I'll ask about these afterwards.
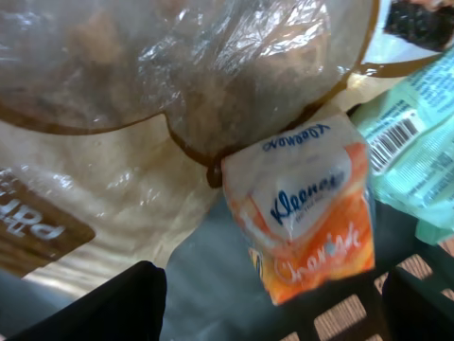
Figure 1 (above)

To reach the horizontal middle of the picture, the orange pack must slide left.
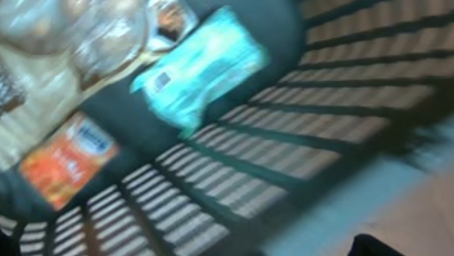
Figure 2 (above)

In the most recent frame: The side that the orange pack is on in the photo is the left.
